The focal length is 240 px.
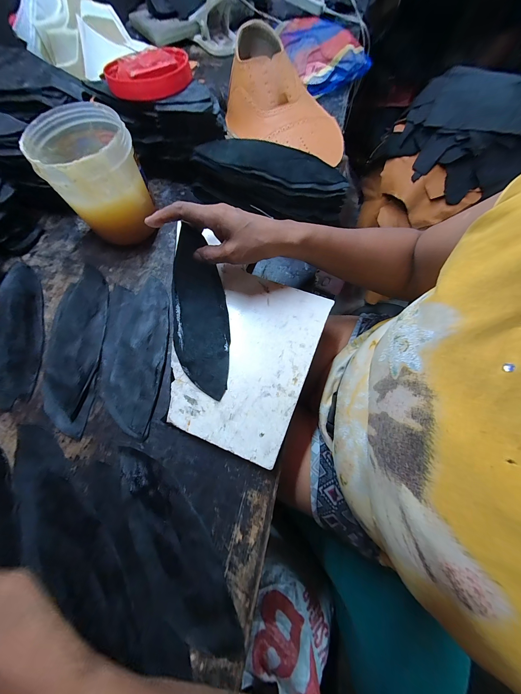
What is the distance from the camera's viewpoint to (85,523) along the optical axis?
10.17 inches

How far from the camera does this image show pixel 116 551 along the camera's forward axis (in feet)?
0.81

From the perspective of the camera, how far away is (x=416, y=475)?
164mm

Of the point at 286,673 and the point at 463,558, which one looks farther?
the point at 286,673

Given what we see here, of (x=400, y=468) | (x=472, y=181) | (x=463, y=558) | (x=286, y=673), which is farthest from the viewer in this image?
(x=472, y=181)

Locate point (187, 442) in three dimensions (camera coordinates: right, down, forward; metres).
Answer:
(-0.088, 0.114, 0.288)

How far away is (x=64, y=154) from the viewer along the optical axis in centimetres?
34.1

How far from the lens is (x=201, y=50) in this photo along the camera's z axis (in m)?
0.58

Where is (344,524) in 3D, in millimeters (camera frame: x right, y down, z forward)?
(111, 235, 317)

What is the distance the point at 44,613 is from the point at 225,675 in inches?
6.45

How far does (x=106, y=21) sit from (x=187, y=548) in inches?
37.61

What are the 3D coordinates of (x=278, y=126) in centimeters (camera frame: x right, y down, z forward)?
(3.2, -40.7, 44.4)

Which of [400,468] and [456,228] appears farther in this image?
[456,228]

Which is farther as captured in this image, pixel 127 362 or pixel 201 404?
pixel 127 362

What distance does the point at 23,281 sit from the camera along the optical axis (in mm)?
367

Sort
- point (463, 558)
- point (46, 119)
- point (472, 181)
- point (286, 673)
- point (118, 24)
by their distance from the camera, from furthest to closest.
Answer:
point (472, 181) → point (118, 24) → point (286, 673) → point (46, 119) → point (463, 558)

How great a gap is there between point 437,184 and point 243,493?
0.94 m

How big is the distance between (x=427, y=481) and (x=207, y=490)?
0.700 ft

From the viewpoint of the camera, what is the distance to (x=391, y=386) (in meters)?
0.20

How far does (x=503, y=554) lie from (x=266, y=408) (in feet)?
0.64

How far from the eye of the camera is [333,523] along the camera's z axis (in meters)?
0.33

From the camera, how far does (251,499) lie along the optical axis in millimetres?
262

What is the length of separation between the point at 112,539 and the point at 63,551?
0.156 feet
